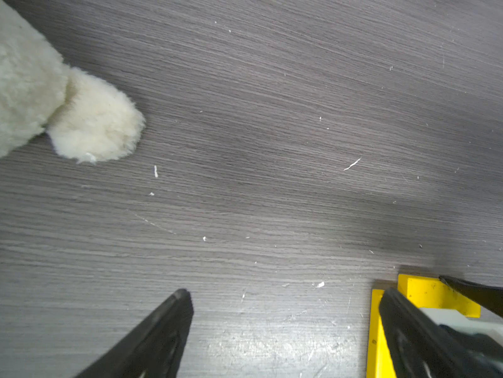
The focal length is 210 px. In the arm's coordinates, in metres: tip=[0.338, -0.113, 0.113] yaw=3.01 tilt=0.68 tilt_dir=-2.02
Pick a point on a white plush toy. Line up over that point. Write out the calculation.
White plush toy: at (34, 95)
Spot straight below the gripper: (254, 262)
Offset right in the image ≈ -0.140 m
Offset up in the image ≈ 0.103 m
Image right, in the arm's axes = (cos(yaw), sin(yaw)) = (cos(3.01), sin(3.01)) = (-0.991, 0.131)
Image up, in the arm's axes = (-sin(yaw), cos(yaw)) = (-0.131, -0.991)
Move = offset right × image right + offset up × image up = -0.140 × (-0.991, 0.131) + 0.103 × (-0.131, -0.991) = (0.125, -0.120) m
Target = tip + move = (0.338, -0.113) + (0.125, -0.120) = (0.463, -0.233) m
Distance to move = √(0.125² + (-0.120)²) = 0.173 m
Lined up before moving (within 0.02 m)? 0.173 ≥ 0.02, so no
